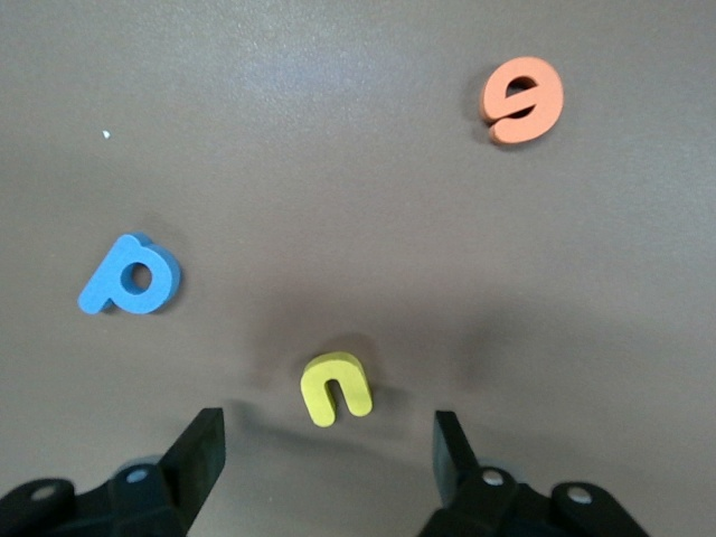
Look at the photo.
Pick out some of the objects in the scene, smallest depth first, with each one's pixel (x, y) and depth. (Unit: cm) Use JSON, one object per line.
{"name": "blue letter p", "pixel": [111, 283], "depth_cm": 15.1}
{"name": "yellow letter n", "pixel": [344, 368], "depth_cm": 15.4}

